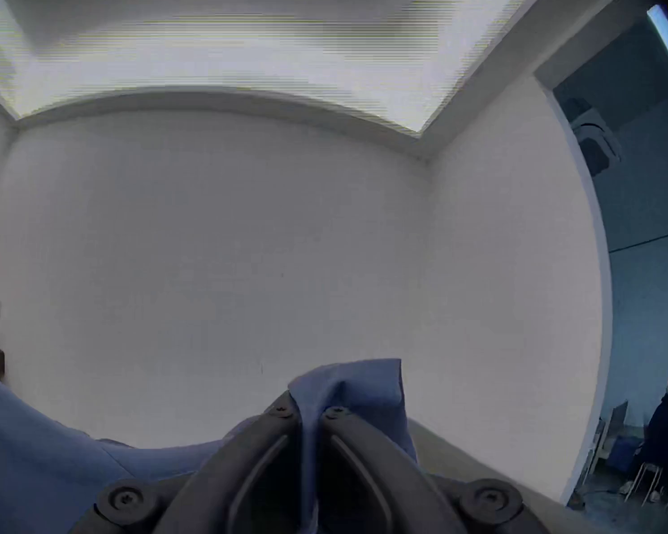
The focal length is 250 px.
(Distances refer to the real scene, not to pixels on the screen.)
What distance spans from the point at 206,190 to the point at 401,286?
102.5 centimetres

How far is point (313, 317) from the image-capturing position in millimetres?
1069

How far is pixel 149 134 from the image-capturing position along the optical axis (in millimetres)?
975

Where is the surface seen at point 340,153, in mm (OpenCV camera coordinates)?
(43, -595, 1267)

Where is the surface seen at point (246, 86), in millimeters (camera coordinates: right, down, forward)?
(-373, -844, 943)

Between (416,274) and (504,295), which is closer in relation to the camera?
(504,295)

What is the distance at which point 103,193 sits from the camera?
85.9 cm

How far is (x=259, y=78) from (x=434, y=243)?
3.599 ft

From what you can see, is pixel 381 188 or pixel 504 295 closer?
pixel 504 295

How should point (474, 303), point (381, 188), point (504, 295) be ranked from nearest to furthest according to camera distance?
point (504, 295) → point (474, 303) → point (381, 188)

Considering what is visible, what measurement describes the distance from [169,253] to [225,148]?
572 millimetres

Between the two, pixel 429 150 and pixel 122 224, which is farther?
pixel 429 150

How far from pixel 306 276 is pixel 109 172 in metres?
1.137

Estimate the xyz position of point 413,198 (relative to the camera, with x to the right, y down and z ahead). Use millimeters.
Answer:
(442, -381, 1351)

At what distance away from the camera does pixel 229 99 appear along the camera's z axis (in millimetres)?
995

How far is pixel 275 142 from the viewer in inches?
46.15

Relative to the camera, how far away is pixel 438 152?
1.207 meters

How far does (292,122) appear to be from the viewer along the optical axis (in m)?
1.184

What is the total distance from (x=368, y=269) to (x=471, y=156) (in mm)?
693

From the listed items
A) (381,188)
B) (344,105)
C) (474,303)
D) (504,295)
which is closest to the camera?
(504,295)

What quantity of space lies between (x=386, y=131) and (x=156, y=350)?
1.481m

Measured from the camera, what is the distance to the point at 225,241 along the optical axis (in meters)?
1.031

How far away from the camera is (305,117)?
1138 mm
